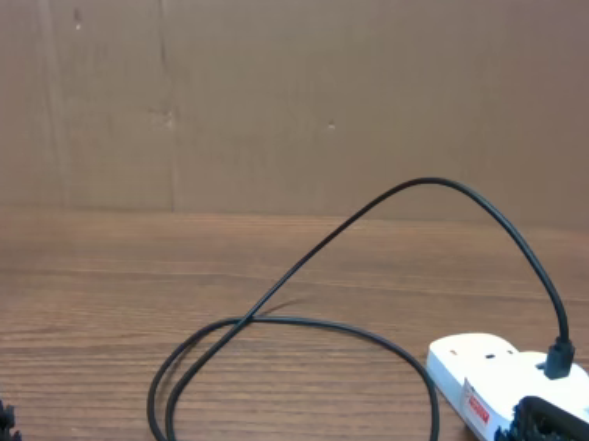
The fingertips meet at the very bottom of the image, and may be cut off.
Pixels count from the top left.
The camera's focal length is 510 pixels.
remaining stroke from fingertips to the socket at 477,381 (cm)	16.0
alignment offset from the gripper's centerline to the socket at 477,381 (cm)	12.2 right, 12.8 down
